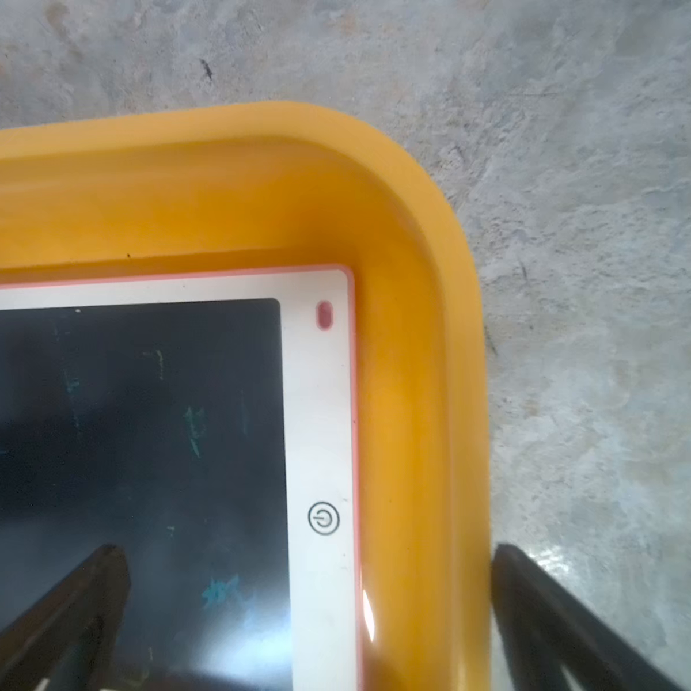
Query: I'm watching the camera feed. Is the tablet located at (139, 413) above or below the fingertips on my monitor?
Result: above
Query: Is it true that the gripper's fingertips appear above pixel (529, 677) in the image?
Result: yes
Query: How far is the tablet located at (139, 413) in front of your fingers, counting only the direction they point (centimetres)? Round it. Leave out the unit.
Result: 7
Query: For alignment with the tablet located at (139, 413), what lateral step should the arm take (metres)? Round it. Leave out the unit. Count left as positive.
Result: 0.08
